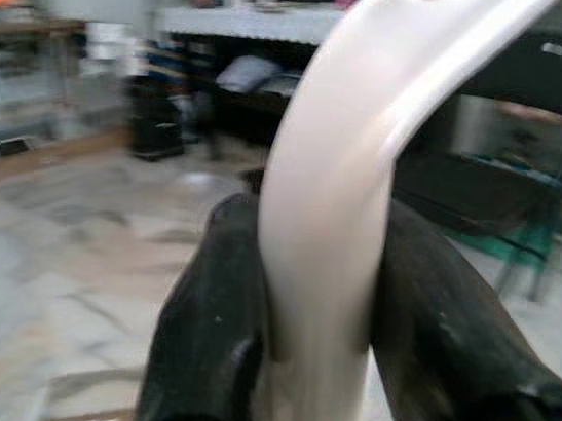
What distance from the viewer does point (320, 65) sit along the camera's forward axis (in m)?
0.07

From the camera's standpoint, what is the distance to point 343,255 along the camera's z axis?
0.06 meters

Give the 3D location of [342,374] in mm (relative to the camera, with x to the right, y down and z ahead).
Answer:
(12, 31, 80)

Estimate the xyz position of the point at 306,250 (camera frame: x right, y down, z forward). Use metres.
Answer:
(0.004, 0.006, 0.063)

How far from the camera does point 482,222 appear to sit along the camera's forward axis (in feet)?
2.78

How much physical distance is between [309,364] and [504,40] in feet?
0.21

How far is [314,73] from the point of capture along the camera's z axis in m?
0.07

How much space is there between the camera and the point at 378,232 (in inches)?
2.55

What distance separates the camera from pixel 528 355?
8.2cm

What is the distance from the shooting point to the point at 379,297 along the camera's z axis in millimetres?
72

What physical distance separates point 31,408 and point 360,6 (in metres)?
1.10

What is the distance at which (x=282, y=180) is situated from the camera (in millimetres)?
63

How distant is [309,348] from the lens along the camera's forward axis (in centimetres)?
7.3

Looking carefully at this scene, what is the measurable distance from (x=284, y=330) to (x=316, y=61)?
4.5 centimetres

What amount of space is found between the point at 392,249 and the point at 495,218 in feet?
2.92

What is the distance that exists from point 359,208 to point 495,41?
35 millimetres

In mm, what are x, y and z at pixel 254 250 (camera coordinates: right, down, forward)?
(-4, 6, 67)
